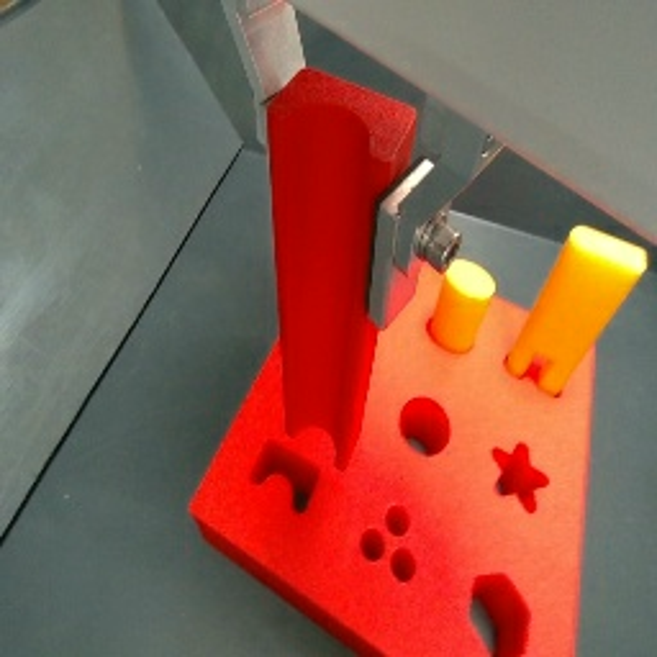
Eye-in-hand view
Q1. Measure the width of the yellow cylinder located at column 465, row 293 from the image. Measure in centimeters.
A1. 3.3 cm

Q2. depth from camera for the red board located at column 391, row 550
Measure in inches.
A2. 9.6 in

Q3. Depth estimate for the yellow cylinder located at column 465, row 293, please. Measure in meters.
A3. 0.279 m

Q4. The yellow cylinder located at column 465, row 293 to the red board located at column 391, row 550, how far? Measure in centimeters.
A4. 13.8 cm

